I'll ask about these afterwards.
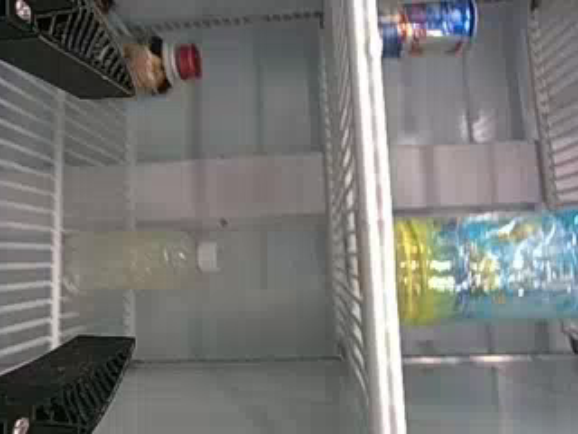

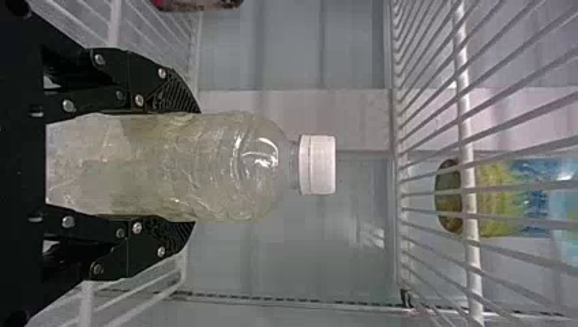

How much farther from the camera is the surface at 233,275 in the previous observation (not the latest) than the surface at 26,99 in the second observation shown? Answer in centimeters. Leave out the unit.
46.6

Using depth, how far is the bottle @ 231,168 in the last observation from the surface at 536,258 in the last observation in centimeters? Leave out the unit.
14.9

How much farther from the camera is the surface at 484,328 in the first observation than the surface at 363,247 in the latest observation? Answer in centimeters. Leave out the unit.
13.0

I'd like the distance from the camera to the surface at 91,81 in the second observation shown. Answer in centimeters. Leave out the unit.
12.0

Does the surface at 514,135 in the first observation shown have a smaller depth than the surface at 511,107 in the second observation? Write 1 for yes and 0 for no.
0

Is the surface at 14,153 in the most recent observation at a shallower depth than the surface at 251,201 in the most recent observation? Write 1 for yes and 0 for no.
1

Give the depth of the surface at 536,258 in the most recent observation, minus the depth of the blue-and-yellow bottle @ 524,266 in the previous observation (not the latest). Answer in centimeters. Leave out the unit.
-8.1

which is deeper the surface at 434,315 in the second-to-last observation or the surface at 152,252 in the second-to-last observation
surface at 152,252 in the second-to-last observation

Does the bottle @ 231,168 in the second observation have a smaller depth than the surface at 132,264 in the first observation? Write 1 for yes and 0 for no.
1

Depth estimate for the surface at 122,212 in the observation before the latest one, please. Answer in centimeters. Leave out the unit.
54.3

